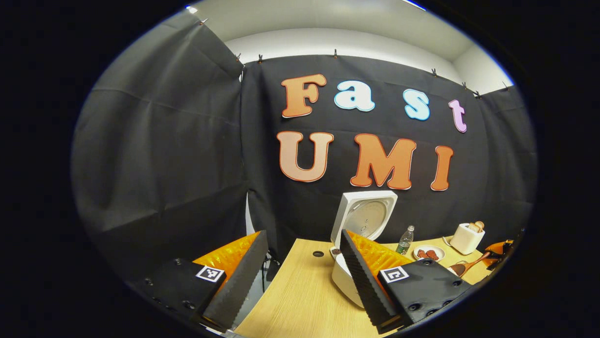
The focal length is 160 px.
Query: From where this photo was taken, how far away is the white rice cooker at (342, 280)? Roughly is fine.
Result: 38 cm
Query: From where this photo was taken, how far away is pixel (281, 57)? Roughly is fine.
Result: 86 cm
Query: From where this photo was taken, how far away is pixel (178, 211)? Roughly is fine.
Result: 44 cm
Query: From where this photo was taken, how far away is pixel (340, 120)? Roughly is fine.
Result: 81 cm
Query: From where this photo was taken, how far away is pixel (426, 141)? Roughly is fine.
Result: 69 cm
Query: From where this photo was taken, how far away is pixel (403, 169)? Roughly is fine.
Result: 74 cm
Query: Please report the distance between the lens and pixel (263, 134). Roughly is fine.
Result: 97 cm
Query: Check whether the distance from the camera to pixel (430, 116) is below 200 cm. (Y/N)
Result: Y
